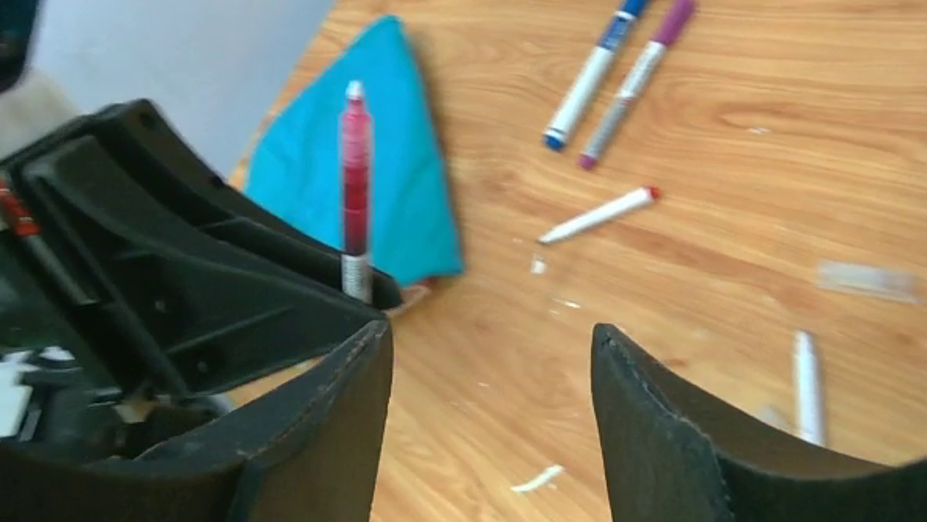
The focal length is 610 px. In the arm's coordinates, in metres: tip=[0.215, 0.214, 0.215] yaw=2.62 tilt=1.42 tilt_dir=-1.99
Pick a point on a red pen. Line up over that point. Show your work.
Red pen: pixel (355, 122)
Where the gripper would land: (711, 469)
Gap right in the picture ≈ -0.031 m
Gap up in the picture ≈ 0.070 m
Picture right, in the arm's axes = (cos(yaw), sin(yaw)) = (cos(2.62), sin(2.62)) = (-0.867, 0.498)
Picture up, in the arm's axes = (-sin(yaw), cos(yaw)) = (-0.498, -0.867)
Move = gap right * picture right + gap up * picture up = -0.031 * (-0.867, 0.498) + 0.070 * (-0.498, -0.867) = (-0.008, -0.076) m
New position = tip + move = (0.215, 0.214) + (-0.008, -0.076) = (0.207, 0.138) m
Distance to move = sqrt((-0.008)^2 + (-0.076)^2) = 0.076 m
Already lined up (within 0.02 m)? 0.076 >= 0.02, so no
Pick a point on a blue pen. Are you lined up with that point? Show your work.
Blue pen: pixel (574, 103)
Where the gripper would land: (711, 469)
Gap right in the picture ≈ -0.047 m
Gap up in the picture ≈ 0.252 m
Picture right, in the arm's axes = (cos(yaw), sin(yaw)) = (cos(2.62), sin(2.62)) = (-0.867, 0.498)
Picture up, in the arm's axes = (-sin(yaw), cos(yaw)) = (-0.498, -0.867)
Move = gap right * picture right + gap up * picture up = -0.047 * (-0.867, 0.498) + 0.252 * (-0.498, -0.867) = (-0.085, -0.242) m
New position = tip + move = (0.215, 0.214) + (-0.085, -0.242) = (0.130, -0.028) m
Distance to move = sqrt((-0.085)^2 + (-0.242)^2) = 0.256 m
Lined up (within 0.02 m)? 0.256 >= 0.02, so no
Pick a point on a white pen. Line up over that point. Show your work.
White pen: pixel (644, 196)
Where the gripper would land: (711, 469)
Gap right in the picture ≈ -0.009 m
Gap up in the picture ≈ 0.161 m
Picture right, in the arm's axes = (cos(yaw), sin(yaw)) = (cos(2.62), sin(2.62)) = (-0.867, 0.498)
Picture up, in the arm's axes = (-sin(yaw), cos(yaw)) = (-0.498, -0.867)
Move = gap right * picture right + gap up * picture up = -0.009 * (-0.867, 0.498) + 0.161 * (-0.498, -0.867) = (-0.072, -0.144) m
New position = tip + move = (0.215, 0.214) + (-0.072, -0.144) = (0.143, 0.070) m
Distance to move = sqrt((-0.072)^2 + (-0.144)^2) = 0.161 m
Already lined up (within 0.02 m)? 0.161 >= 0.02, so no
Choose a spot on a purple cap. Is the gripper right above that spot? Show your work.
Purple cap: pixel (682, 8)
Where the gripper would land: (711, 469)
Gap right in the picture ≈ 0.038 m (measured parallel to the ground, though from here the point appears left of the landing spot)
Gap up in the picture ≈ 0.297 m
Picture right, in the arm's axes = (cos(yaw), sin(yaw)) = (cos(2.62), sin(2.62)) = (-0.867, 0.498)
Picture up, in the arm's axes = (-sin(yaw), cos(yaw)) = (-0.498, -0.867)
Move = gap right * picture right + gap up * picture up = 0.038 * (-0.867, 0.498) + 0.297 * (-0.498, -0.867) = (-0.181, -0.239) m
New position = tip + move = (0.215, 0.214) + (-0.181, -0.239) = (0.034, -0.025) m
Distance to move = sqrt((-0.181)^2 + (-0.239)^2) = 0.300 m
Lined up (within 0.02 m)? 0.300 >= 0.02, so no
